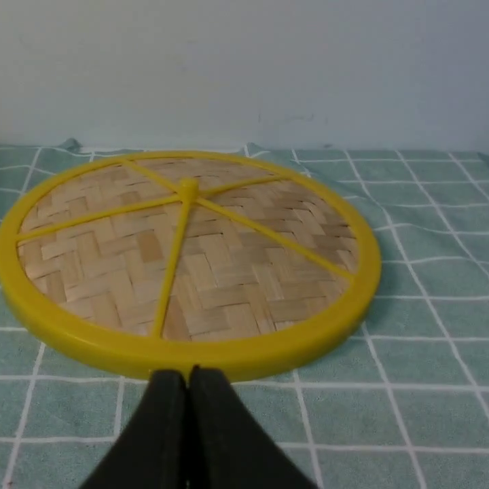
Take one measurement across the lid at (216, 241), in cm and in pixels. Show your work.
Real size ≈ 23.2 cm
Edges: (30, 283), (354, 210)
Apparent size = √((354 − 30)² + (283 − 210)²) = 332 px
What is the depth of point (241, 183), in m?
0.453
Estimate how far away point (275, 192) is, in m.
0.448
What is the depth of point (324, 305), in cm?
35.6
